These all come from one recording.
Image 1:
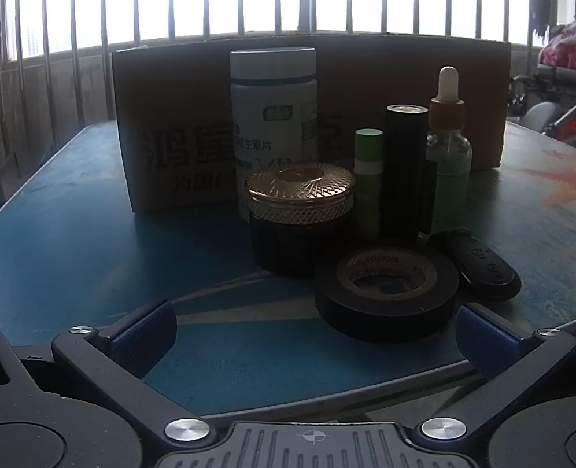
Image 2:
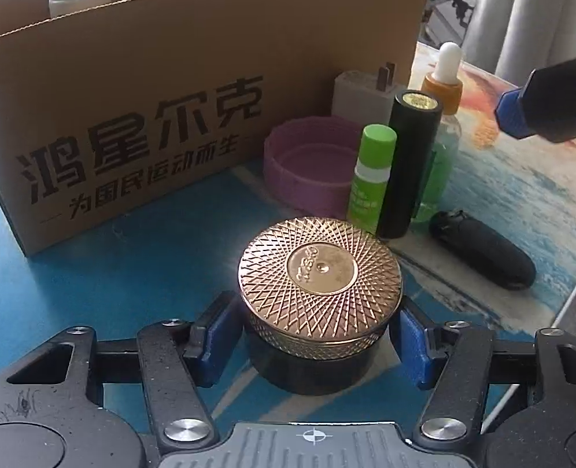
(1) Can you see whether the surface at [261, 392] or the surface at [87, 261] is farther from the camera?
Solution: Of the surface at [261, 392] and the surface at [87, 261], the one with the larger depth is the surface at [87, 261].
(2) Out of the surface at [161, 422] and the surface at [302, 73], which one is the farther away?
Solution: As for the surface at [161, 422] and the surface at [302, 73], the farther away is the surface at [302, 73].
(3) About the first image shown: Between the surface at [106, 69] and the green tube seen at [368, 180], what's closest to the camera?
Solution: Between the surface at [106, 69] and the green tube seen at [368, 180], the one more in the foreground is the green tube seen at [368, 180].
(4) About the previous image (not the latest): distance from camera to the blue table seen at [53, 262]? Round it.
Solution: The distance from the camera to the blue table seen at [53, 262] comes out to 24 cm.
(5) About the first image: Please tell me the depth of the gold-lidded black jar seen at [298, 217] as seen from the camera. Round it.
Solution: From the lens, the gold-lidded black jar seen at [298, 217] is about 21 cm away.
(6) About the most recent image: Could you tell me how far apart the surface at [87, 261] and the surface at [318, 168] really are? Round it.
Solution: Taking depth into account, the surface at [87, 261] and the surface at [318, 168] are 14 cm apart.
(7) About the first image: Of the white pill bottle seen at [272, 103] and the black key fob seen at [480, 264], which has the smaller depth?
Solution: Of the white pill bottle seen at [272, 103] and the black key fob seen at [480, 264], the one in front from the camera's view is the black key fob.
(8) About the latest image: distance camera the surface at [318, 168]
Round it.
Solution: Measured from the camera, the surface at [318, 168] is 26 cm away.
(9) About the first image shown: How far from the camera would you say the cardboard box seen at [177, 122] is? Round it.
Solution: The cardboard box seen at [177, 122] sits 28 cm from the camera.
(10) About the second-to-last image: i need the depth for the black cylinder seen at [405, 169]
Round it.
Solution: The black cylinder seen at [405, 169] sits 22 cm from the camera.
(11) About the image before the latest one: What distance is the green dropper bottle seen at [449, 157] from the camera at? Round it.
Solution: The depth at the green dropper bottle seen at [449, 157] is 22 cm.
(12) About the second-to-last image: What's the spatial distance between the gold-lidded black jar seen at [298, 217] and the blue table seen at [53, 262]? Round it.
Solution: Measured point to point, the gold-lidded black jar seen at [298, 217] and the blue table seen at [53, 262] are 16 cm apart.
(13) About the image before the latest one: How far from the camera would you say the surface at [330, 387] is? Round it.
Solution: Along the camera's viewing axis, the surface at [330, 387] is 15 cm out.
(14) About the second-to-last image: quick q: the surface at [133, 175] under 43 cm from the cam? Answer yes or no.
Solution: yes
